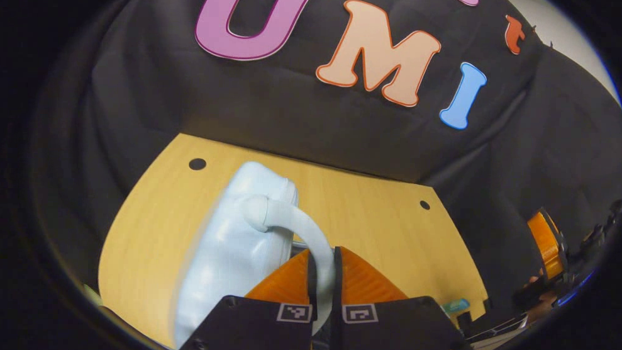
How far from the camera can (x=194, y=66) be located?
16.48 inches

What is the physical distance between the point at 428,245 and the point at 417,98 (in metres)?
0.539

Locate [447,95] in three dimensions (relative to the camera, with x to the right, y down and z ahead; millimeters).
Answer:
(444, -293, 501)

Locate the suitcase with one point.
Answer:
[241,238]

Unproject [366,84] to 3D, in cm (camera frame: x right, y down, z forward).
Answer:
(14.8, -28.2, 48.4)

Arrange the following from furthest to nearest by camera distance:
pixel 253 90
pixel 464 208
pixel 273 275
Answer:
pixel 464 208
pixel 253 90
pixel 273 275

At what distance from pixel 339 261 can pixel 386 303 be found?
0.055 metres

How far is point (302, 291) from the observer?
0.086m

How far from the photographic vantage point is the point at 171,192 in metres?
0.436

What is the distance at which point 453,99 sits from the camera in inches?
20.08

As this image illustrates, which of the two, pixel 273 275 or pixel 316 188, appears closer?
pixel 273 275

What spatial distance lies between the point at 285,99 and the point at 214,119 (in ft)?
0.810

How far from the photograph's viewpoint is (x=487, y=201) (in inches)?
26.33

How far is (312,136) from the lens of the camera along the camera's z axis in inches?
24.50

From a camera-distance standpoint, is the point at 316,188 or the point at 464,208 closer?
the point at 316,188

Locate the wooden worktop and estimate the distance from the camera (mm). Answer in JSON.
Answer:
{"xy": [361, 213], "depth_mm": 586}

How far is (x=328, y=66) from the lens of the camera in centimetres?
44.6

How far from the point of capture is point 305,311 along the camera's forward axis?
0.065 meters

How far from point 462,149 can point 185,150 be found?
1.041 metres

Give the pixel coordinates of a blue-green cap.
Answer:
[454,305]
